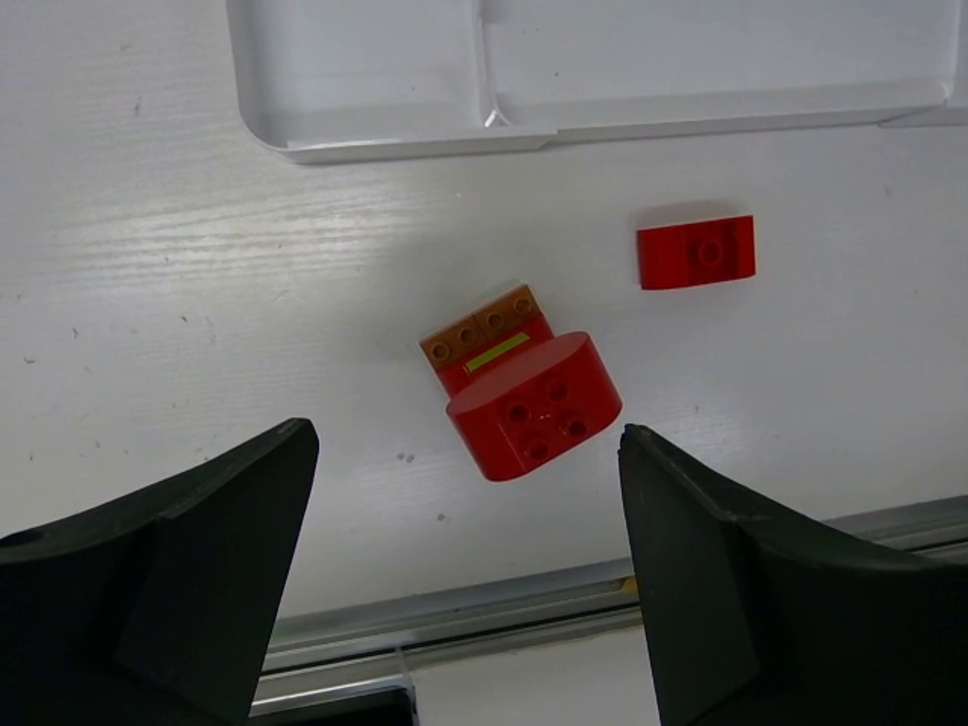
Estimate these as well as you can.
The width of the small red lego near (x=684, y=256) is 3.0cm.
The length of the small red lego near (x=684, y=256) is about 5.9cm.
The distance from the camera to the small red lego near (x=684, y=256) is 29.9cm.
